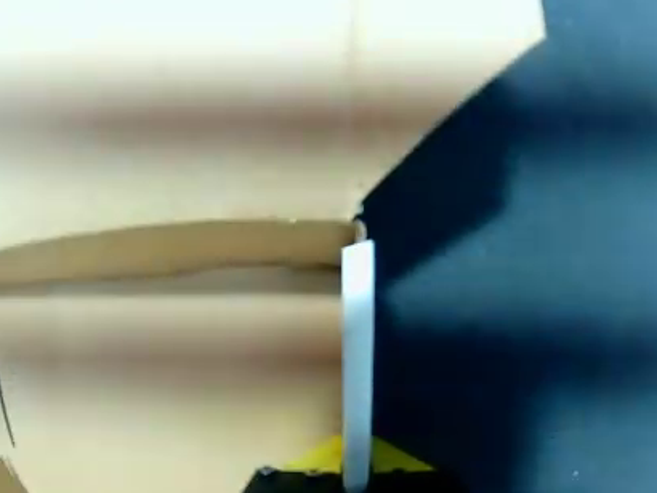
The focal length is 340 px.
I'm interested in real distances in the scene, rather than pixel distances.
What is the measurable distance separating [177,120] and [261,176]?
4.3 centimetres

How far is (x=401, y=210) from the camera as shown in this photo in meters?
0.102

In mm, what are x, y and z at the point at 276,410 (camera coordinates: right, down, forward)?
(-17, 51, 96)

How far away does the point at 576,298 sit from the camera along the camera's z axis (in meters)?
0.096

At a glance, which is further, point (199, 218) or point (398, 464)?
point (199, 218)

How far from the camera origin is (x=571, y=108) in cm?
10.3

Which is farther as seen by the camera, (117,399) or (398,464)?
(117,399)

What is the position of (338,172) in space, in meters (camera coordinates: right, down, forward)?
(0.003, -0.023, 0.103)

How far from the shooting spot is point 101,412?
0.324 feet

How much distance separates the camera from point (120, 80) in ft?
0.375

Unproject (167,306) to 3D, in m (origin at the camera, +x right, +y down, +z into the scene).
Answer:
(-0.054, 0.018, 0.101)

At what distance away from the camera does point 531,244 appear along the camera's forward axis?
0.098 m

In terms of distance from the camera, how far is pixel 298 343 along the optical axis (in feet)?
0.321

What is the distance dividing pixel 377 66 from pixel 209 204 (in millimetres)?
75

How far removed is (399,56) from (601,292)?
0.378 ft

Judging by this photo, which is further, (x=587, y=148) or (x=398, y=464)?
(x=587, y=148)

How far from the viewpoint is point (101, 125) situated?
0.112 metres

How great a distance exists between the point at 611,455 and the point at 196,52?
25.1cm

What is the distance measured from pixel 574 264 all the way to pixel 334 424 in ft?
0.331

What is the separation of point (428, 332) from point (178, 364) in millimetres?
82

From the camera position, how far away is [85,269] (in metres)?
0.105
